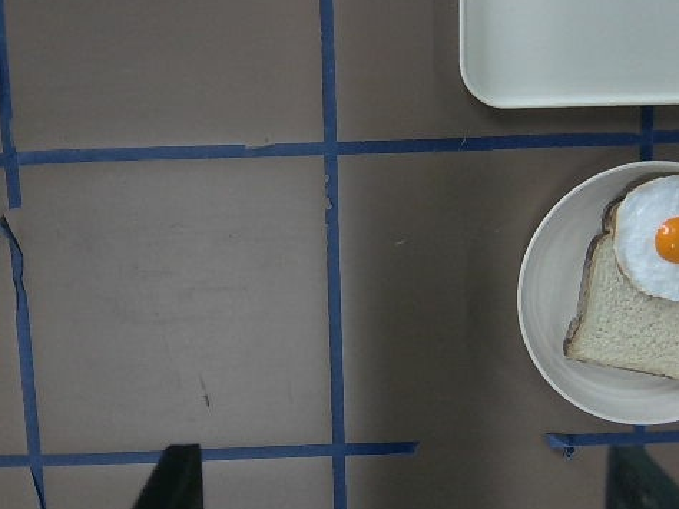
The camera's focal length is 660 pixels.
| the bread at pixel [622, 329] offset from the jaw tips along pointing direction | 33.9cm |
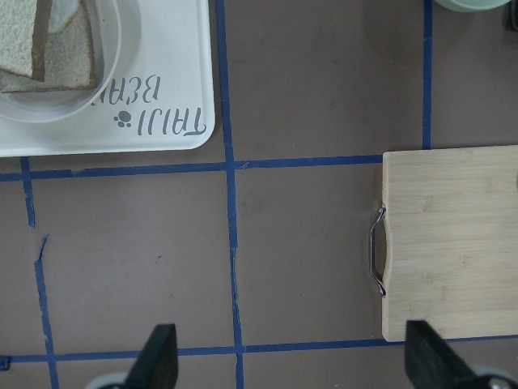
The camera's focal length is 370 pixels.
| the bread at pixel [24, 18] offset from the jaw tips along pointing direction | 23.7cm |
